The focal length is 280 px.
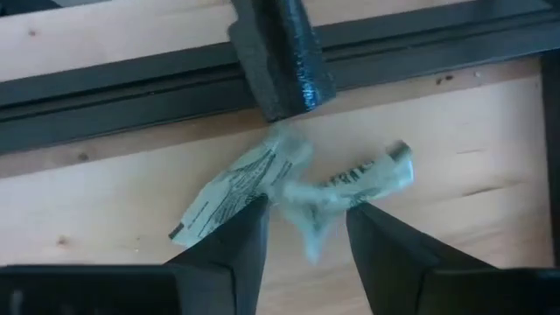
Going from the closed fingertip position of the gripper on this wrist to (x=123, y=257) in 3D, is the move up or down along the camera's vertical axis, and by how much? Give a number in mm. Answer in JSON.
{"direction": "down", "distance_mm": 20}

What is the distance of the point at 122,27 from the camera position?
101mm

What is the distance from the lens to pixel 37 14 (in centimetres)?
9.8

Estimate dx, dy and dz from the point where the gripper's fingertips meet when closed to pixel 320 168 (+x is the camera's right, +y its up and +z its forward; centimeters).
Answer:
(0.5, 1.5, 0.2)

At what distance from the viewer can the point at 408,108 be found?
11.3 cm

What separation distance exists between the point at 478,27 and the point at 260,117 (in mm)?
81

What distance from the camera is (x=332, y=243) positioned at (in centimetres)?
11.7

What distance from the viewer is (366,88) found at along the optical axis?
0.111 meters

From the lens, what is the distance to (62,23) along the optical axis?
98 millimetres

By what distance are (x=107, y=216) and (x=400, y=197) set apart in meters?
0.117

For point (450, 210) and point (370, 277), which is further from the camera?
point (450, 210)

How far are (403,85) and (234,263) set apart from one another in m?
0.093

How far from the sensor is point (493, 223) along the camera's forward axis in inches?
4.81

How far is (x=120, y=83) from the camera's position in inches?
3.41

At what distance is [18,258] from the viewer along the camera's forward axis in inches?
4.24

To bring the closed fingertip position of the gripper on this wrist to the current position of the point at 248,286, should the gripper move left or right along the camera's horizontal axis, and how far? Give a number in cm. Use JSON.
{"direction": "left", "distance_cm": 1.9}

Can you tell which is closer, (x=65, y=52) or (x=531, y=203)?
(x=65, y=52)

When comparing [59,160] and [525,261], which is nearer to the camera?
[59,160]

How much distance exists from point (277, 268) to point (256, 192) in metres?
0.035

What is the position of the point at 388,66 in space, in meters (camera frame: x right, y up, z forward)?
(0.036, 0.031, 0.095)

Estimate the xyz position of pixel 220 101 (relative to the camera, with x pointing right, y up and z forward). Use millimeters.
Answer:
(-20, 19, 94)

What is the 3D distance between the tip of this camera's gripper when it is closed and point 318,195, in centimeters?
0.6

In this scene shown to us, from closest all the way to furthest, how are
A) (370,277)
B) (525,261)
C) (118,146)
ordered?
(370,277)
(118,146)
(525,261)

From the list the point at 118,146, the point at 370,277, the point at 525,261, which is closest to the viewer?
the point at 370,277

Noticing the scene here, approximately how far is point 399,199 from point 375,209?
2.9 centimetres

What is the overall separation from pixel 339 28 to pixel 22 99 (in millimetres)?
100

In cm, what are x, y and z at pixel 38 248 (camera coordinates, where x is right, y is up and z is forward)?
(-9.3, -3.4, 10.8)
